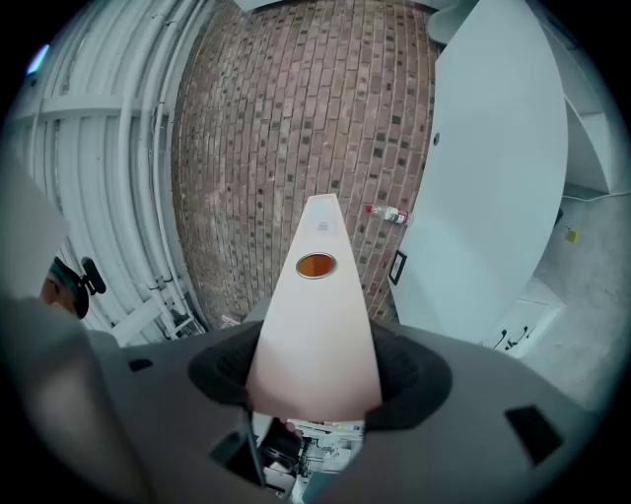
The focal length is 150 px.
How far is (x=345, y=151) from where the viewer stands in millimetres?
626

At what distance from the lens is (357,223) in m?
0.756

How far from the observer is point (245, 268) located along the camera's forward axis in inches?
42.09

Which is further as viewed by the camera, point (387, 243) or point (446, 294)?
point (387, 243)

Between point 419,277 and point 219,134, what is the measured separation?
1333mm

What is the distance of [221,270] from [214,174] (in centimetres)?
77.1

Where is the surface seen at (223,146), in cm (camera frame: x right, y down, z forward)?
(-57.9, -65.6, 73.2)

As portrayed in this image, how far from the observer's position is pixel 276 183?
2.513 feet

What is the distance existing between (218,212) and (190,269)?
0.879 metres

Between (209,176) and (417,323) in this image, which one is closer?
(417,323)

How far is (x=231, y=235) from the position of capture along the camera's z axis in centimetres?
98.2

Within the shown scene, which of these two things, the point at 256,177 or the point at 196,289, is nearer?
the point at 256,177

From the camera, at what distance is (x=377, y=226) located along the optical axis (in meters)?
0.736

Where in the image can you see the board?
[320, 314]

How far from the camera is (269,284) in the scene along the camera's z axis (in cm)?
107.8

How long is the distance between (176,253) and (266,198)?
1.351 metres

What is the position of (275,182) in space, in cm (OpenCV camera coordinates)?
(-22.1, -37.4, 76.4)

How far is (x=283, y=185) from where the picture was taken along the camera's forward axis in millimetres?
764
